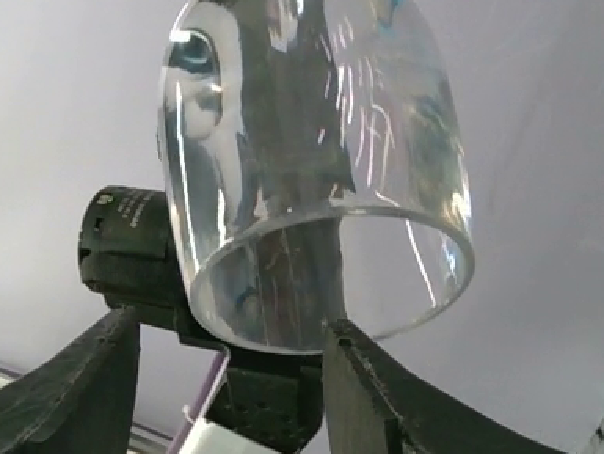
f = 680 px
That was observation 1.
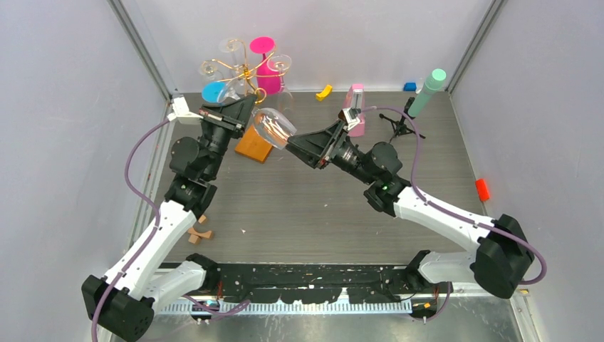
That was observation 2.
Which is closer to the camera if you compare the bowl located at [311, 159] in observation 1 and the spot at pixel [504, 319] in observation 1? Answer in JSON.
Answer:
{"value": "bowl located at [311, 159] in observation 1"}
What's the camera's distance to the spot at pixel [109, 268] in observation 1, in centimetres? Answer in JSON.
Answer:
{"value_cm": 32.0}
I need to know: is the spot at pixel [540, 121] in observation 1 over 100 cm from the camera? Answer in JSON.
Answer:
{"value": false}
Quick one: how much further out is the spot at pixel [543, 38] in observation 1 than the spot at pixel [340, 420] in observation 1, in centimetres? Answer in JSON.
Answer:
{"value_cm": 52.4}
